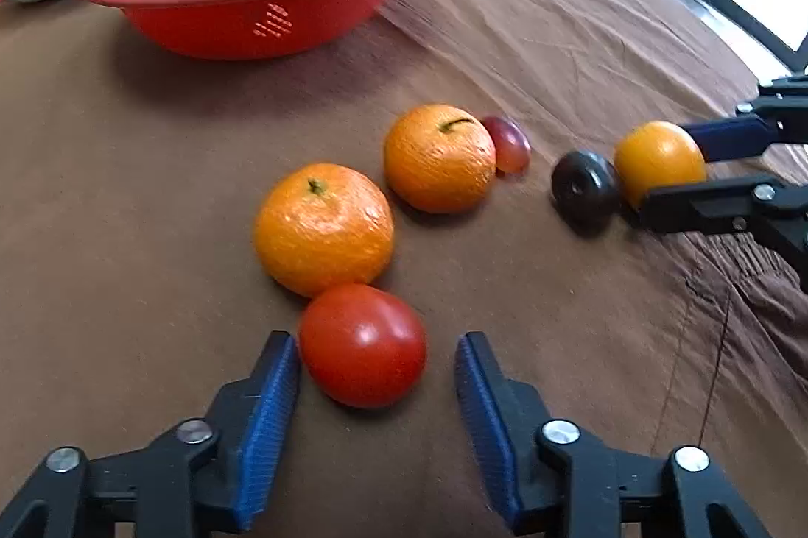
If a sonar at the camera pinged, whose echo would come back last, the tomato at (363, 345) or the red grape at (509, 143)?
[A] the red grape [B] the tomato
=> A
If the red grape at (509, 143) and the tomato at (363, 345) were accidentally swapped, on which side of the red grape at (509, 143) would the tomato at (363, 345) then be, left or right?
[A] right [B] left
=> A
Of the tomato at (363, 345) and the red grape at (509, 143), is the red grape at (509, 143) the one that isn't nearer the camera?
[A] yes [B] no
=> A
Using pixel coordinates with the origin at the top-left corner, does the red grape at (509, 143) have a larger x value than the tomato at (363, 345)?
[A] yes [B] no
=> A
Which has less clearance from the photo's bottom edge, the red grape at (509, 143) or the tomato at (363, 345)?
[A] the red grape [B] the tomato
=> B
